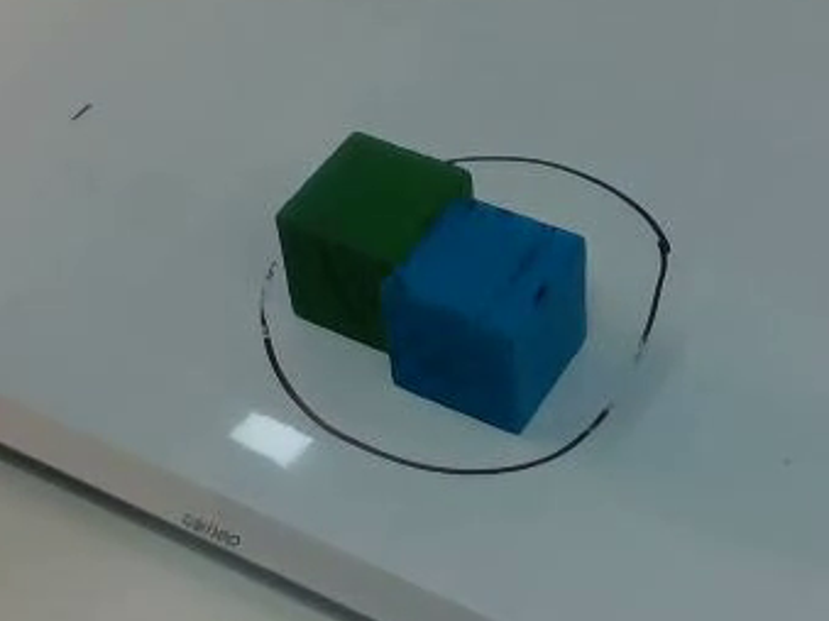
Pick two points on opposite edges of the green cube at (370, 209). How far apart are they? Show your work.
Actual span ≈ 6.7 cm
Opposite edges: (310, 319), (404, 150)
Span in the image = √((404 - 310)² + (319 - 150)²) = 193 px
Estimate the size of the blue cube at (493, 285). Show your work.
Actual span ≈ 6.7 cm
Opposite edges: (447, 404), (522, 215)
Span in the image = √((522 - 447)² + (404 - 215)²) = 203 px
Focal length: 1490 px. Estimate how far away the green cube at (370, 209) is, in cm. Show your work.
Depth = focal length × actual span / span in the image = 1490 × 6.7 / 193 = 51.7 cm
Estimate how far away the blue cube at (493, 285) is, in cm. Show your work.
Depth = focal length × actual span / span in the image = 1490 × 6.7 / 203 = 49.2 cm
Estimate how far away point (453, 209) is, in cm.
49.6
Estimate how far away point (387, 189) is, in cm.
50.4
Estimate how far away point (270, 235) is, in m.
0.571
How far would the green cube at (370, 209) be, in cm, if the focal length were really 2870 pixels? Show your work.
Depth = focal length × actual span / span in the image = 2870 × 6.7 / 193 = 99.6 cm
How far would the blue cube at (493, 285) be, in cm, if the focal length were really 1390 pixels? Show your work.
Depth = focal length × actual span / span in the image = 1390 × 6.7 / 203 = 45.9 cm
